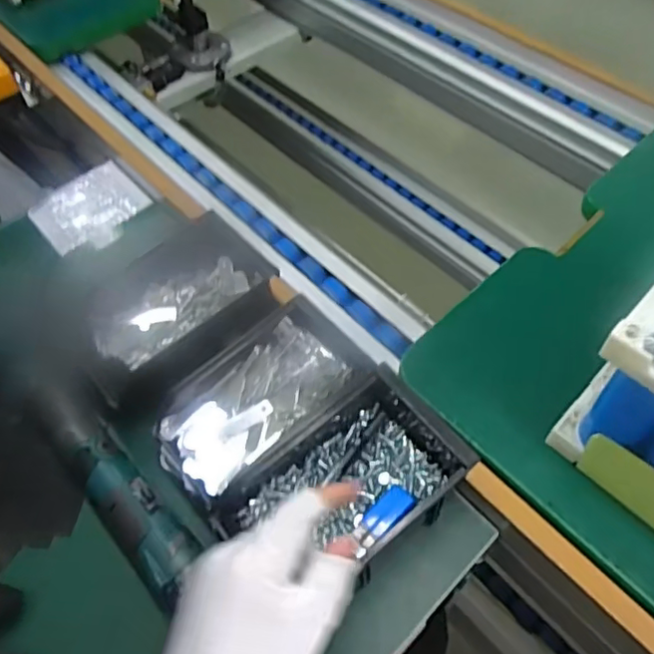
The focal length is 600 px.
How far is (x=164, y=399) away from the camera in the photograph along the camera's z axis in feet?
1.615

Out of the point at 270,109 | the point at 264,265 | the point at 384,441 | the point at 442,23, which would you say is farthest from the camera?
the point at 270,109

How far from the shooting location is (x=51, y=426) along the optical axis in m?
0.524

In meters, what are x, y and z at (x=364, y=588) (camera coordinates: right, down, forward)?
(0.028, 0.189, 0.454)

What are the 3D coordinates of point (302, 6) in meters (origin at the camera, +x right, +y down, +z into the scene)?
(-0.042, -0.547, 0.970)

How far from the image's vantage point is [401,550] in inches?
18.48

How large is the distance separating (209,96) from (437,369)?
72.3 cm

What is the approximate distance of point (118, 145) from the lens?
696 mm

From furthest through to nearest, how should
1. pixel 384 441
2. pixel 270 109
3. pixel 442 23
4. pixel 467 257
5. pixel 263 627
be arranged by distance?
pixel 270 109, pixel 467 257, pixel 442 23, pixel 384 441, pixel 263 627

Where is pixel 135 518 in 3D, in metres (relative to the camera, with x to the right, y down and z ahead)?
(-0.139, 0.138, 0.459)

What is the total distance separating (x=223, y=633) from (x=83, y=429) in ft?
0.842

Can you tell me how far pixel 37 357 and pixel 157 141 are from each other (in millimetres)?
329

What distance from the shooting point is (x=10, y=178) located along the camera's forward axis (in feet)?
3.146

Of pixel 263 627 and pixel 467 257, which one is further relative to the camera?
pixel 467 257

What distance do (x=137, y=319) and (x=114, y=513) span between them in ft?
0.572

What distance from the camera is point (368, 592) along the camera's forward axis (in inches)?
17.85

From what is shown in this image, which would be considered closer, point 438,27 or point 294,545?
point 294,545

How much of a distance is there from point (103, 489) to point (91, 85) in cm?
57.4

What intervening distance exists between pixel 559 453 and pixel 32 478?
42.6 centimetres

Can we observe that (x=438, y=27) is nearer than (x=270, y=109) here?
Yes

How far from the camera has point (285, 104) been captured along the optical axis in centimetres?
130.0

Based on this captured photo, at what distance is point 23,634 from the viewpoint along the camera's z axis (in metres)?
0.469

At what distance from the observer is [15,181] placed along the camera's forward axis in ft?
3.162
